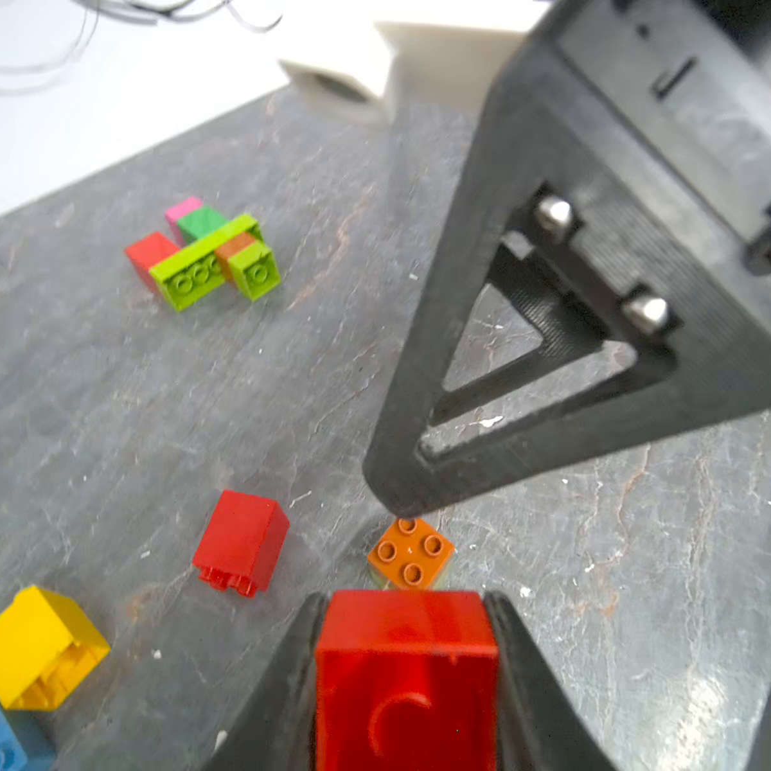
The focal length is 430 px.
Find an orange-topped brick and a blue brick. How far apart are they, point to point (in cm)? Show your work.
Orange-topped brick: at (411, 555), depth ≈ 21.2 cm
Blue brick: at (4, 743), depth ≈ 19.0 cm
Difference in the image plane ≈ 19.3 cm
Depth difference = 21.2 − 19.0 = 2.2 cm
Total distance = √(difference in the image plane² + depth difference²) = √(19.3² + 2.2²) = 19.4 cm
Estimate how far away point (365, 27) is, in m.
0.111
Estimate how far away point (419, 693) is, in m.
0.072
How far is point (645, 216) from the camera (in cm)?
6.5
